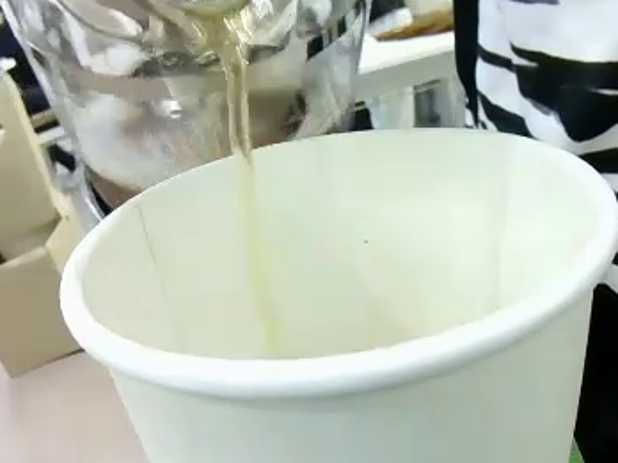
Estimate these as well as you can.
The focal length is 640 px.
How far does point (x=23, y=371) lie from the point of view of this shot (metres)?
Approx. 0.496 metres.
the depth at point (x=52, y=410) (metres)?
Approx. 0.429 metres.
At what distance from the camera does point (x=20, y=364) appear (metres)?
Approx. 0.495 metres.
How far away does point (x=52, y=336) sit from the point where this was shot (metres)?
Approx. 0.497 metres.
Point (x=27, y=236) or point (x=15, y=275), farther from camera?
Point (x=27, y=236).
how far away is point (x=0, y=295) from the camera in this shot
Give it in metres.
Approx. 0.475 metres.
How far would I have to move to get from point (x=27, y=236) to point (x=52, y=336) in a straight line (metres)?
Approx. 0.120 metres.
